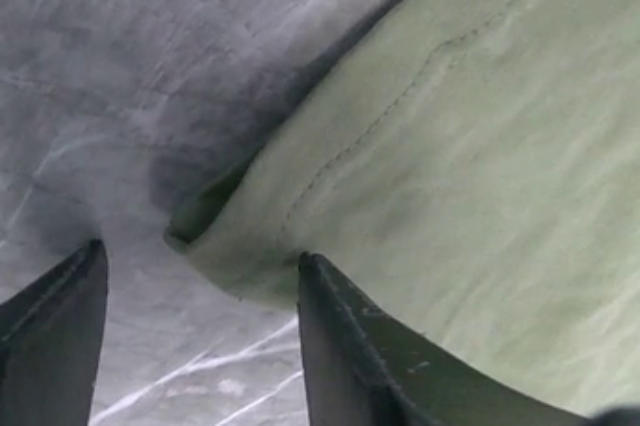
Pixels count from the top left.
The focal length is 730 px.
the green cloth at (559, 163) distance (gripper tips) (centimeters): 9
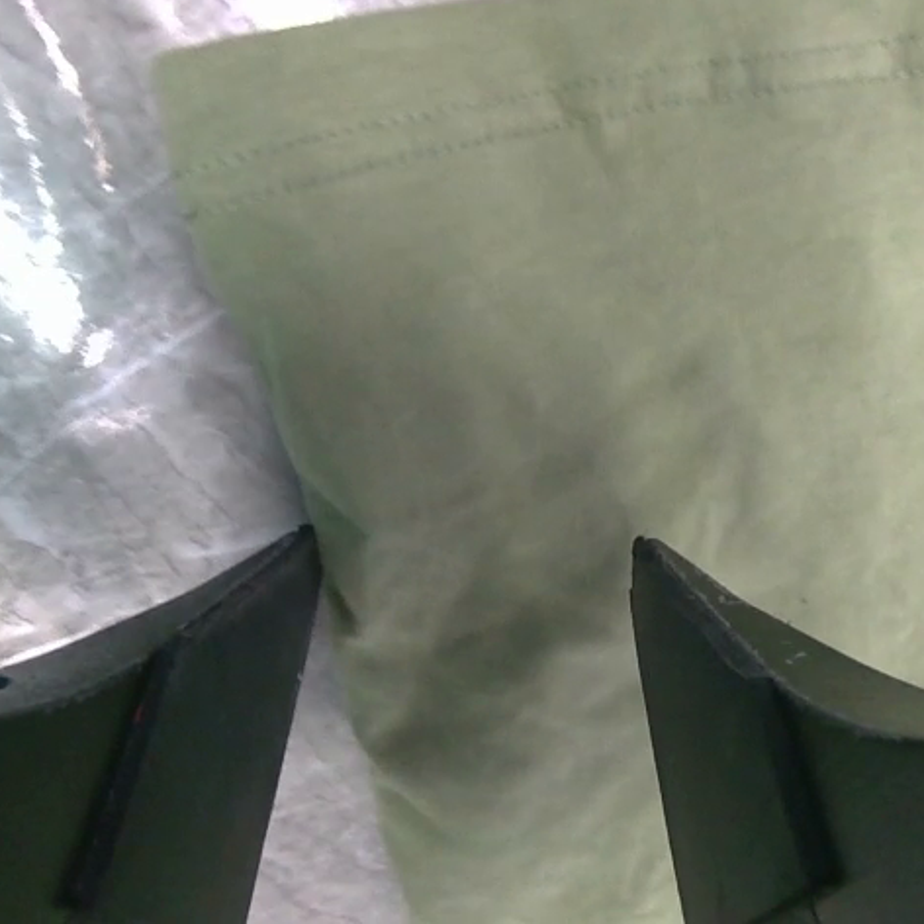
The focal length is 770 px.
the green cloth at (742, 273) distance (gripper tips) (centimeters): 8
